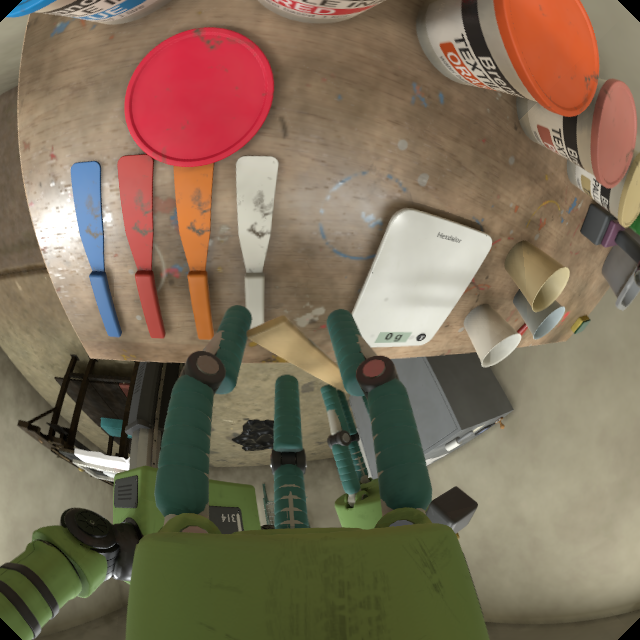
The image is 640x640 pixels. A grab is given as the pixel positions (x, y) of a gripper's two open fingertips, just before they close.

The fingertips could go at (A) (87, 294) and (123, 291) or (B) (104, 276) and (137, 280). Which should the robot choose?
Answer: A

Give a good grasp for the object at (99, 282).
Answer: [[92, 298], [120, 300]]

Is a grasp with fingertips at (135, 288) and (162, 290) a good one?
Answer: Yes

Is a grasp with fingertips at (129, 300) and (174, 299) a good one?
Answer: Yes

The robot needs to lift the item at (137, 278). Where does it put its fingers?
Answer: [[135, 299], [167, 300]]

